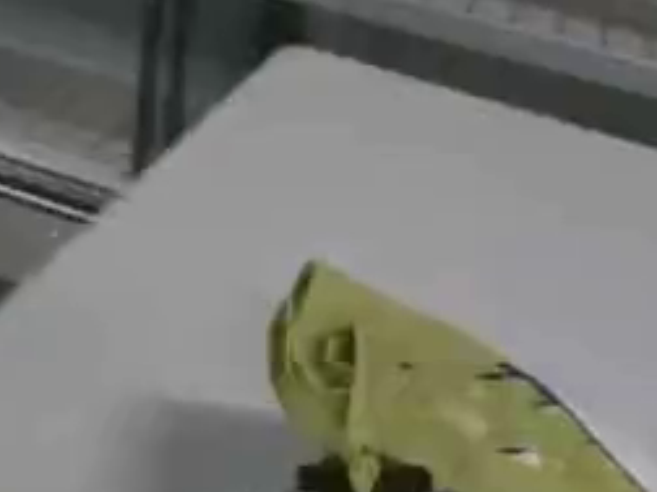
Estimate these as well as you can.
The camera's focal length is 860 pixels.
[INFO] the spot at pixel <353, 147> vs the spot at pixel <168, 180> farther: the spot at pixel <353, 147>
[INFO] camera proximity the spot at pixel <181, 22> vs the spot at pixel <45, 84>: the spot at pixel <181, 22>
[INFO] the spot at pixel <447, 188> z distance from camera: 50 centimetres
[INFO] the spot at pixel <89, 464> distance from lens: 27 centimetres
